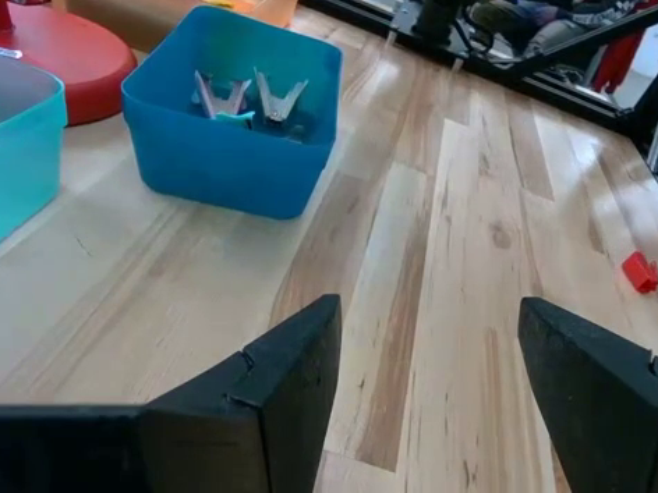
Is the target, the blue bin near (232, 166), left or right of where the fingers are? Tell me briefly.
To line up with the blue bin near (232, 166), the gripper must shift left.

